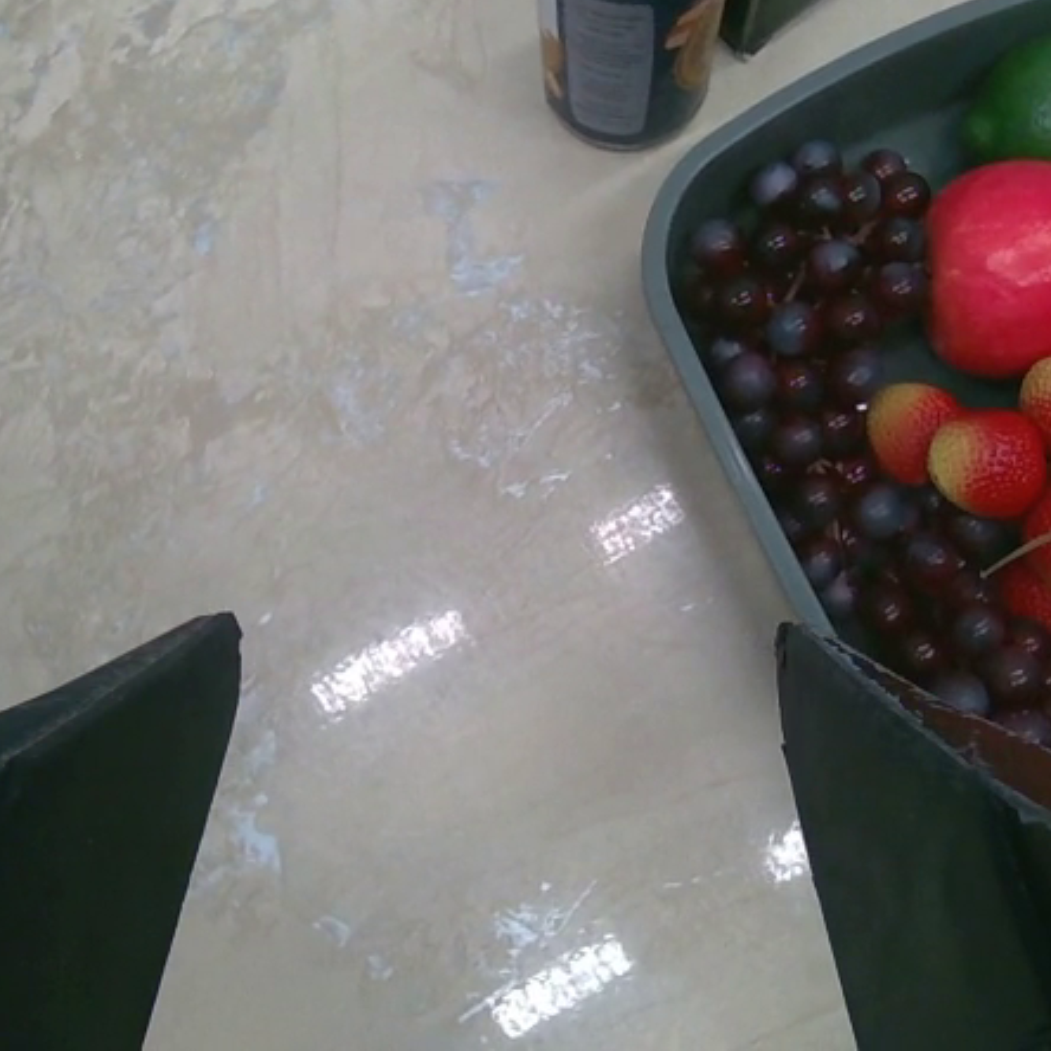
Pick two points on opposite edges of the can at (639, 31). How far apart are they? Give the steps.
Real size ≈ 6.7 cm
Endpoints: (540, 31), (718, 31)
Size in pixels = 718 − 540 = 178 px
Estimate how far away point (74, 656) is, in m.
0.38
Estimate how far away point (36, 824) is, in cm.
8.9
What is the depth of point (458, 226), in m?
0.40
